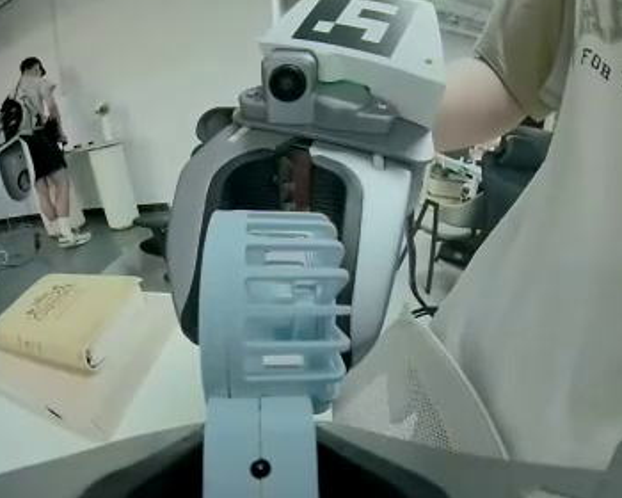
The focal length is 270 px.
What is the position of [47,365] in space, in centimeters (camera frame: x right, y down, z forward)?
(-34.3, 14.7, 22.4)

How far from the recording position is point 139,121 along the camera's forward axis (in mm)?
1970

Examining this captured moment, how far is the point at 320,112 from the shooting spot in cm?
12.7

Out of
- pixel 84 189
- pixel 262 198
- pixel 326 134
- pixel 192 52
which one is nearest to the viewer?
pixel 326 134

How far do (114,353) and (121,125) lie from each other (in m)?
2.53

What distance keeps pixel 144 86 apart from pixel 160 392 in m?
2.52

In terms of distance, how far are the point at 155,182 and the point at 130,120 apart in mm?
611

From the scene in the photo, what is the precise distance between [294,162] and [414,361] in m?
0.26

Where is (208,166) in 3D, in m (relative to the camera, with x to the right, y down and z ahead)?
(-0.048, -0.042, 0.124)

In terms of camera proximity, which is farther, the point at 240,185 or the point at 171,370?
the point at 171,370

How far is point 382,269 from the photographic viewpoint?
0.348ft

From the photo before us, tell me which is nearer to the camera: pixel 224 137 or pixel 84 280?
pixel 224 137

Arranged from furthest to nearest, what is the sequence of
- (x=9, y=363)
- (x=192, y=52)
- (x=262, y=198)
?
1. (x=192, y=52)
2. (x=9, y=363)
3. (x=262, y=198)

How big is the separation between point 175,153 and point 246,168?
8.029ft

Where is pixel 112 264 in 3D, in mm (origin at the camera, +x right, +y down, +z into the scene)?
(-1314, 67, 1484)

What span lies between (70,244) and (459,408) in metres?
2.55

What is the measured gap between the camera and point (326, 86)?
0.13m

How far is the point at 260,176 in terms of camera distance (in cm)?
14.2

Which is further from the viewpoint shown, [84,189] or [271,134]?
[84,189]

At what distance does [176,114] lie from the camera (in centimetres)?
200.3

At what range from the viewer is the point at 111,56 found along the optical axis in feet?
5.49

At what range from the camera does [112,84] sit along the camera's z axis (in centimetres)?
178.7

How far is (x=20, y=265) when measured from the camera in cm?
135.2
